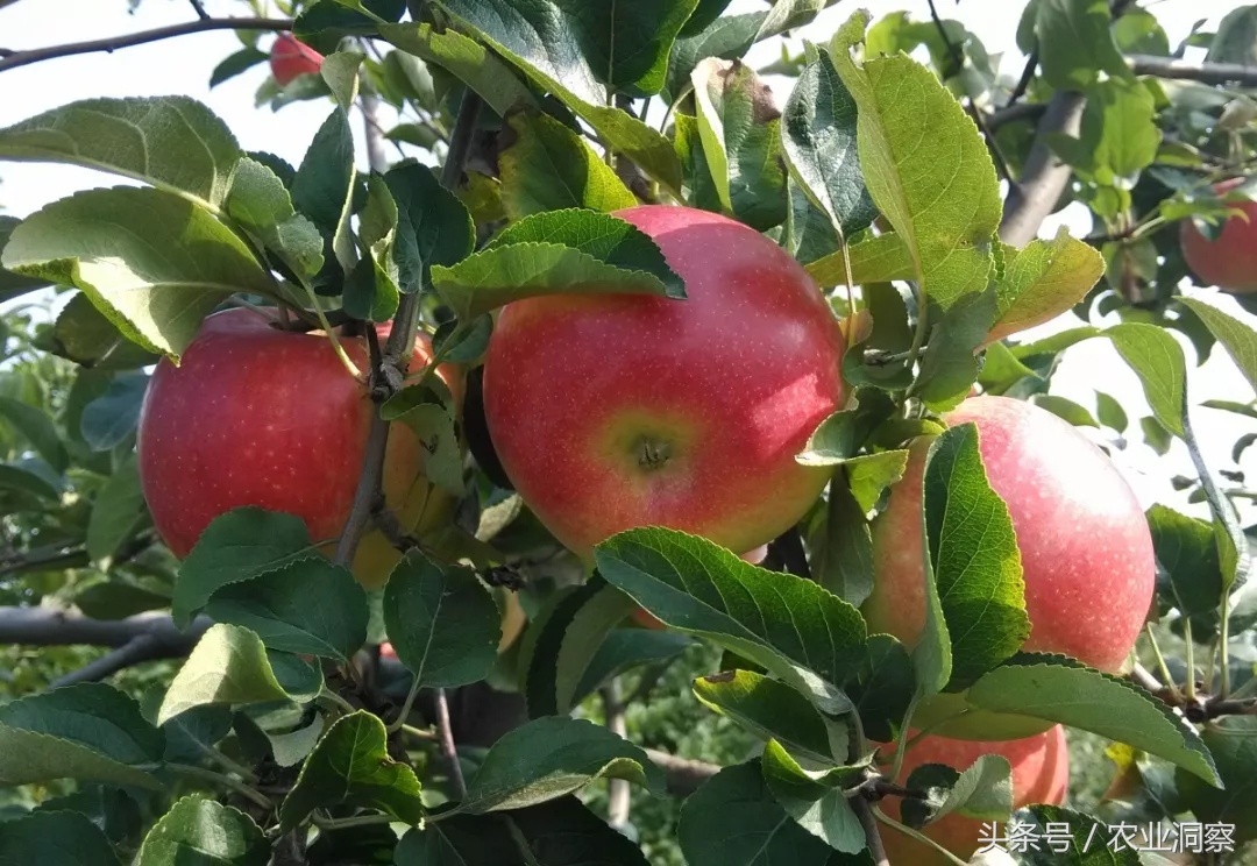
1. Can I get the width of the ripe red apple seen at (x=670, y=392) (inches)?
3.2 inches.
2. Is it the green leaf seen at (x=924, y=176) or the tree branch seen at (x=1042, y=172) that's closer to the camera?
The green leaf.
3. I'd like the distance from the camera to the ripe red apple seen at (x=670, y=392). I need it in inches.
13.9 inches.
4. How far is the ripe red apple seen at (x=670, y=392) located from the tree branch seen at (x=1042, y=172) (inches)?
14.3 inches.
